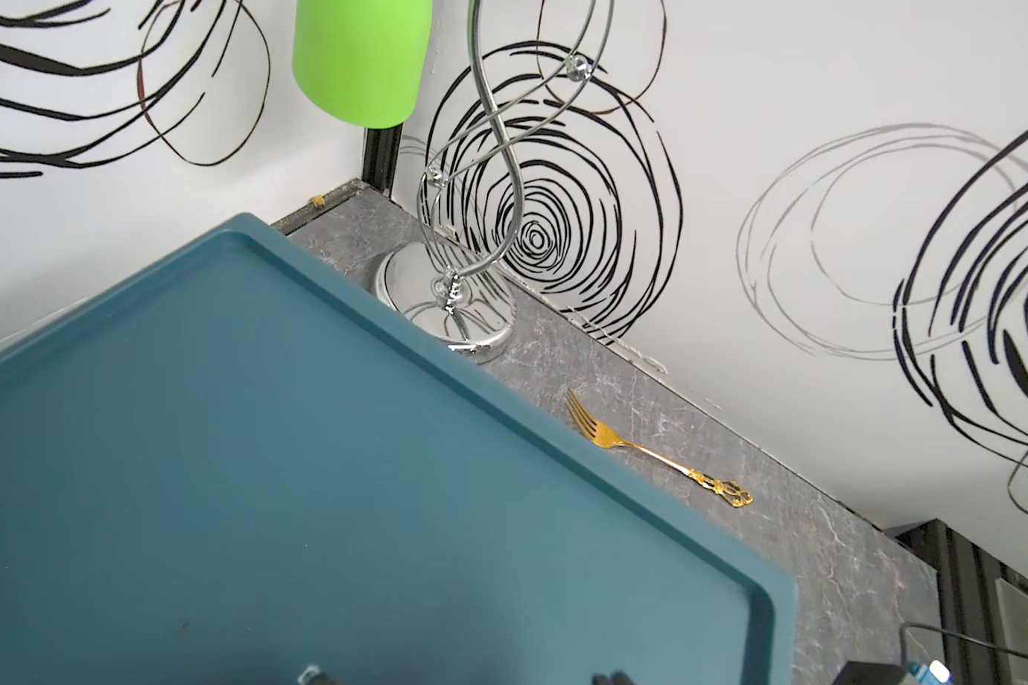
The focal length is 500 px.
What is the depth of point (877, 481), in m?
0.54
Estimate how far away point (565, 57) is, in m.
0.47
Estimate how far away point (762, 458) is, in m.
0.51
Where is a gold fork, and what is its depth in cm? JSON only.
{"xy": [720, 488], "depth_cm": 47.1}
